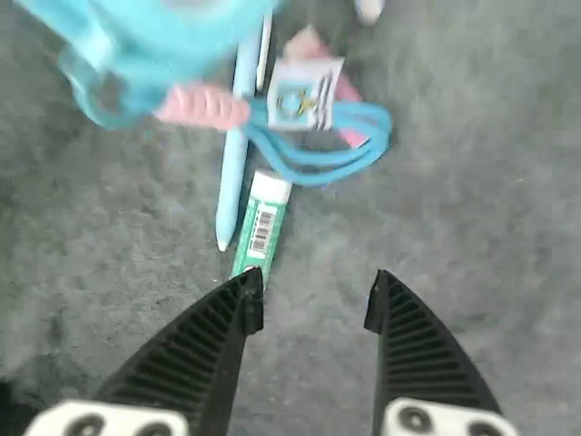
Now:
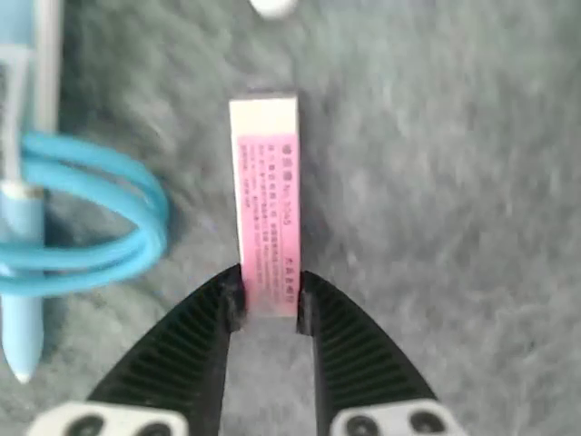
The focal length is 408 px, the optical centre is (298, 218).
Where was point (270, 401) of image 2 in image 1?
[374, 265]
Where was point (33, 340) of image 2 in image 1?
[234, 224]
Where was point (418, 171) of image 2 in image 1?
[455, 102]
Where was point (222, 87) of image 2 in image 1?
[350, 62]
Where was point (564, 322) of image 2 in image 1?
[550, 193]
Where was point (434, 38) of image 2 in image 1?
[457, 30]
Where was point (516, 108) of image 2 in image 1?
[503, 63]
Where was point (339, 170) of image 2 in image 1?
[412, 104]
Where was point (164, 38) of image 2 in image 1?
[322, 39]
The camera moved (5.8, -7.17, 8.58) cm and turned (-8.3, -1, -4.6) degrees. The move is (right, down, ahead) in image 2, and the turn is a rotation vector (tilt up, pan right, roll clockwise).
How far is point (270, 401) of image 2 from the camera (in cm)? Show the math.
In image 1: (374, 265)
Lens distortion: small
Corrected for the turn = (374, 265) rotated by (8.3, 1, 4.6) degrees = (379, 212)
Shift in y = 212 - 401 = -189 px
Pixels from centre = 212 - 218 = -6 px
Depth = (focal length * move down - pixels from centre * move ahead) / shift = (408 * (-7.17) - (-6) * 8.58) / (-189) = (-2925.36 - (-51.48)) / (-189) = -2873.88 / (-189) = 15.2 cm
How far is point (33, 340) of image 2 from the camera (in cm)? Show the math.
In image 1: (234, 224)
Lens distortion: small
Corrected for the turn = (234, 224) rotated by (8.3, 1, 4.6) degrees = (243, 160)
Shift in x = 243 - 33 = 210 px
Pixels from centre = 243 - 298 = -55 px
Depth = (focal length * move right - pixels from centre * move ahead) / shift = (408 * 5.8 - (-55) * 8.58) / 210 = (2366.4 - (-471.9)) / 210 = 2838.3 / 210 = 13.5 cm
